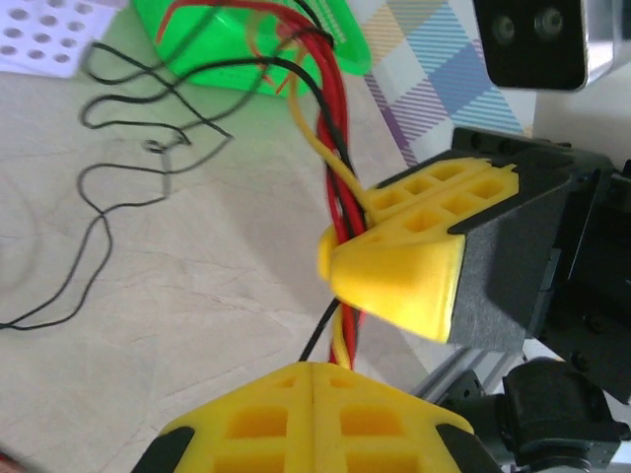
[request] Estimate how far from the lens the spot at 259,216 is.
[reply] About 356 mm
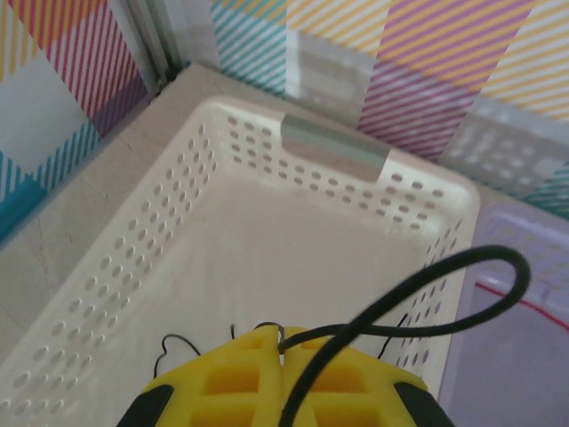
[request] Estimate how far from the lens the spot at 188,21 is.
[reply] About 376 mm
